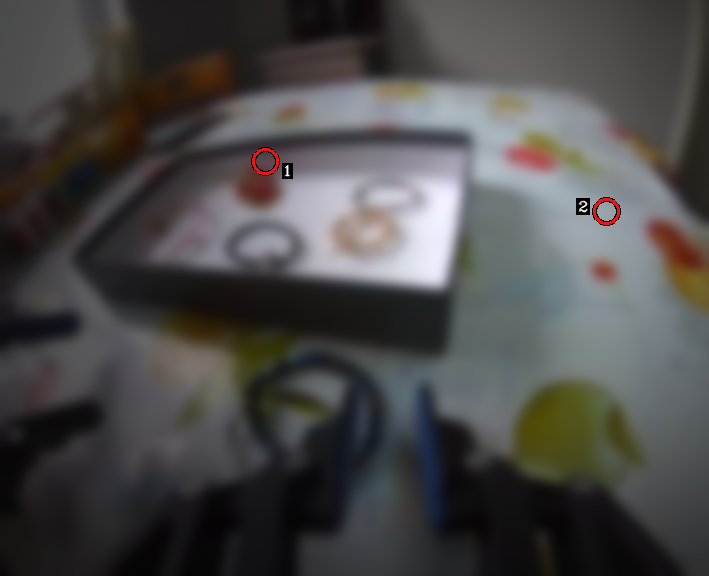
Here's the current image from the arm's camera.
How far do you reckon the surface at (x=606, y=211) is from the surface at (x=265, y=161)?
approx 29.4 cm
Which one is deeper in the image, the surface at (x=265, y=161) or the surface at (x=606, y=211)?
The farther one is the surface at (x=265, y=161).
